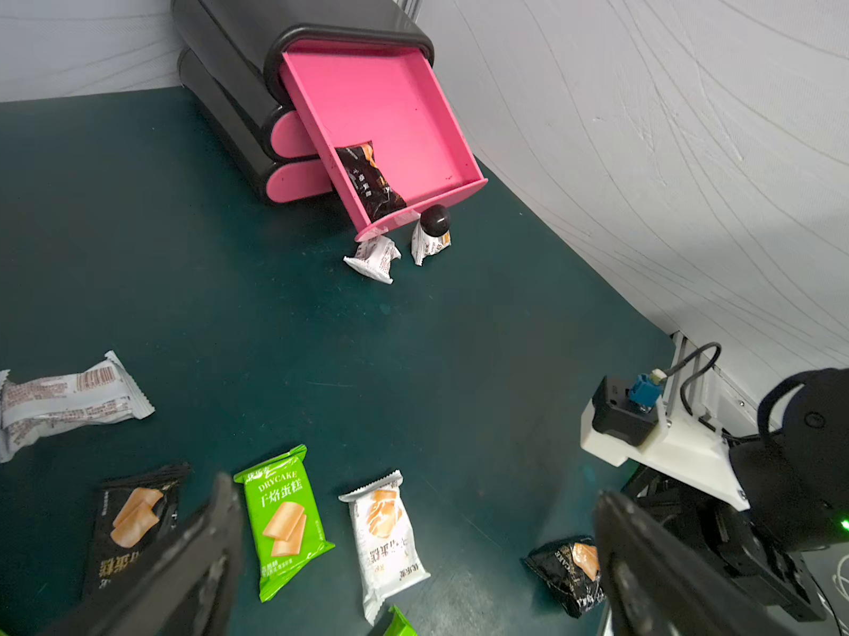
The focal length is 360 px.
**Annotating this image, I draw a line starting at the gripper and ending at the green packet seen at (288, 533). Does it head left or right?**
left

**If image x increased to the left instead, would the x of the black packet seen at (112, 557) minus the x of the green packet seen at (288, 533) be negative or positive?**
positive

